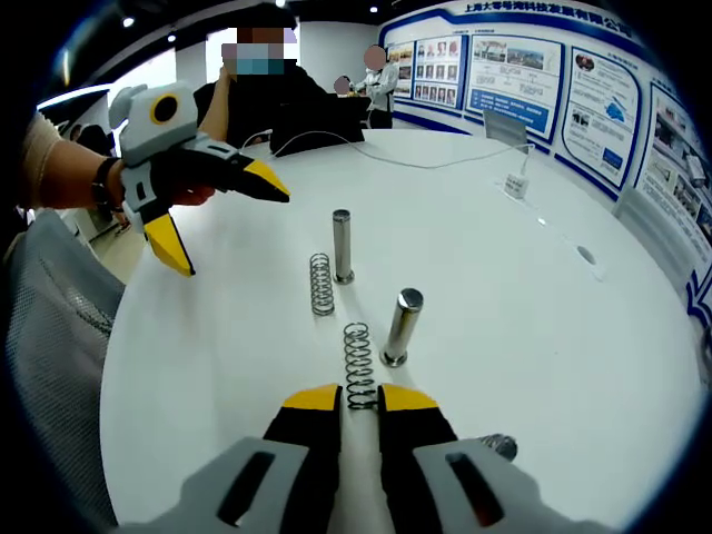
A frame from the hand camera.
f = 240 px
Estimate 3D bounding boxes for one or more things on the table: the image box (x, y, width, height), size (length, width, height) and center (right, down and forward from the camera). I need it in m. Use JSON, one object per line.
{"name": "silver metal pin", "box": [380, 288, 44, 79], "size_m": [0.012, 0.011, 0.058], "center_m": [0.023, 0.036, 0.116]}

